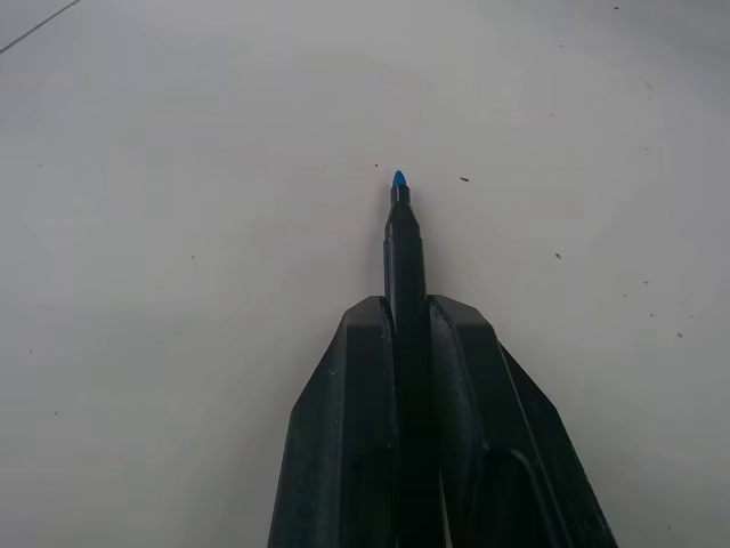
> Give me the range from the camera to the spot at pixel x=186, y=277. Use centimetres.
10.7 cm
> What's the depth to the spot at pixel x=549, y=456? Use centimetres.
6.1 cm
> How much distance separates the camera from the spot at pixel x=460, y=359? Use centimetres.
7.0 cm
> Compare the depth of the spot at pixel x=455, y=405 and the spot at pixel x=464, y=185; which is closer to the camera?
the spot at pixel x=455, y=405
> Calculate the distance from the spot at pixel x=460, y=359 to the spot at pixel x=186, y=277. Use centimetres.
6.9 cm
